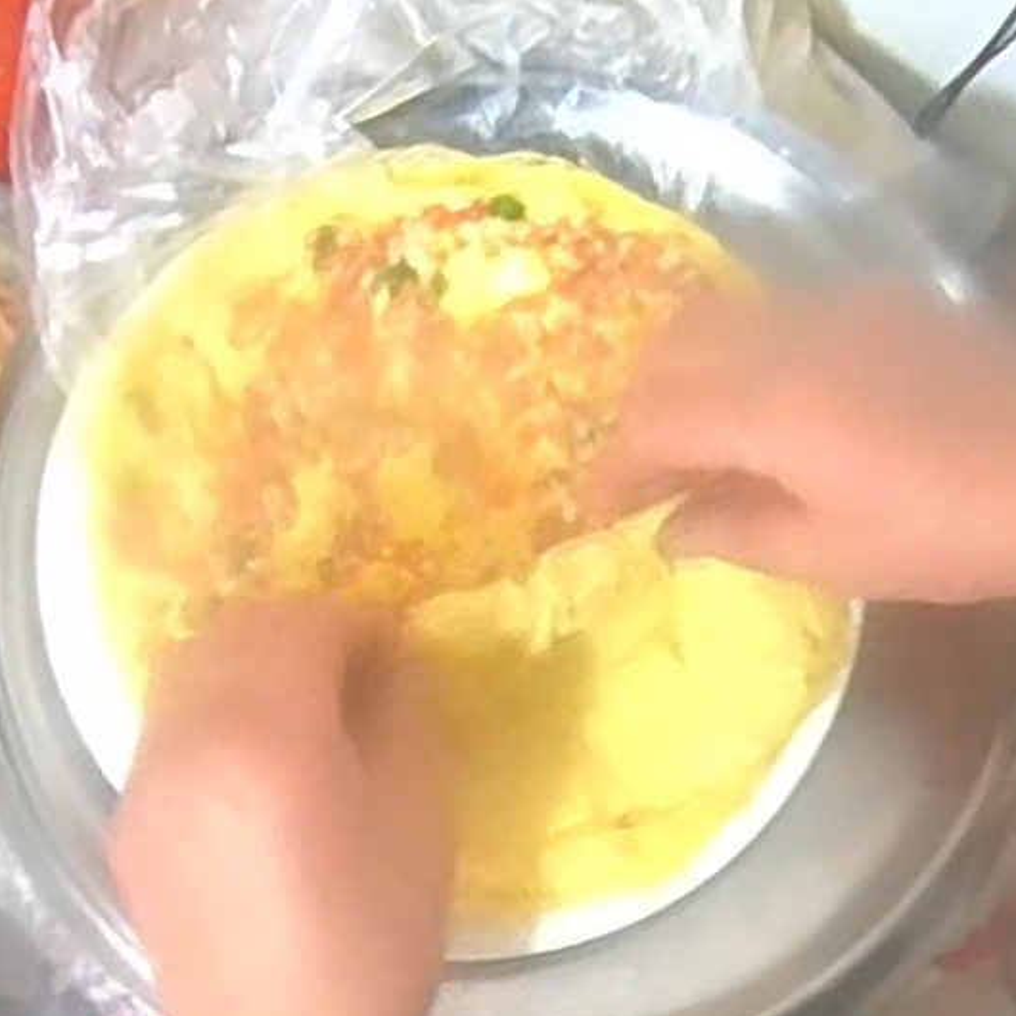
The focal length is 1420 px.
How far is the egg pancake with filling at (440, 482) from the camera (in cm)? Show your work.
Edges: (165, 269), (793, 752)
Actual size ~ 22.6 cm
Size in the image = sqrt((793 - 165)**2 + (752 - 269)**2) = 792 px
Depth = focal length * actual size / size in the image = 1420 * 22.6 / 792 = 40.5 cm
